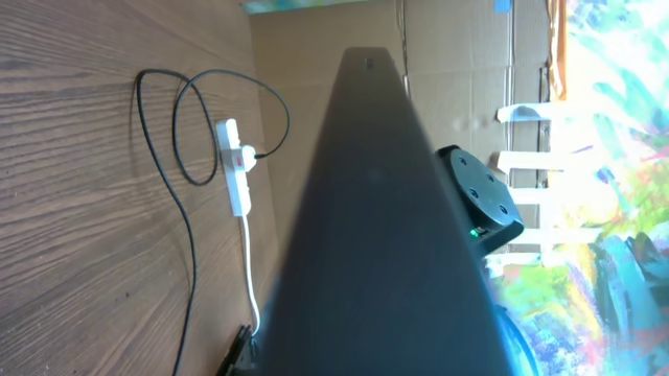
[INFO] range to the spot at (x=643, y=188): 40.5 inches
[INFO] depth reading for the spot at (x=76, y=255): 12.5 inches
[INFO] camera depth of the spot at (x=50, y=263): 11.4 inches
[INFO] Euclidean distance the spot at (x=76, y=255) to the spot at (x=554, y=299): 51.2 inches
[INFO] estimated 3D distance, the spot at (x=589, y=157) to the spot at (x=643, y=188): 7.9 inches
[INFO] the spot at (x=94, y=238)/the spot at (x=554, y=299) farther from lens: the spot at (x=554, y=299)
[INFO] distance camera to the spot at (x=578, y=194): 41.0 inches
